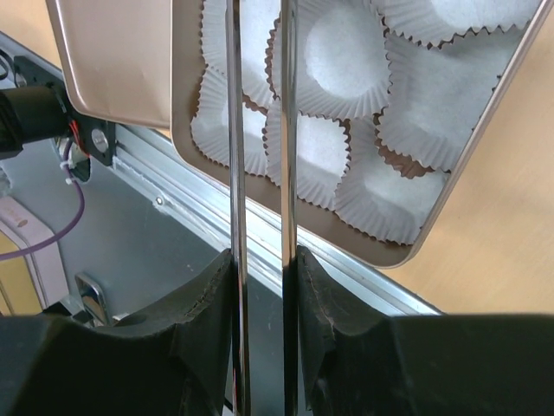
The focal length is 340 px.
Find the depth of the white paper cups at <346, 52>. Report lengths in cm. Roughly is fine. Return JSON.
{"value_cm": 18}

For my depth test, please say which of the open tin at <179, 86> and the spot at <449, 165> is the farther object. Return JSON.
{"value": "open tin at <179, 86>"}

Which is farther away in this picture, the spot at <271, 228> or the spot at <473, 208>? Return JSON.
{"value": "spot at <271, 228>"}

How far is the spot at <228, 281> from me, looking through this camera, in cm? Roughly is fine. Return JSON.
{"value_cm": 11}

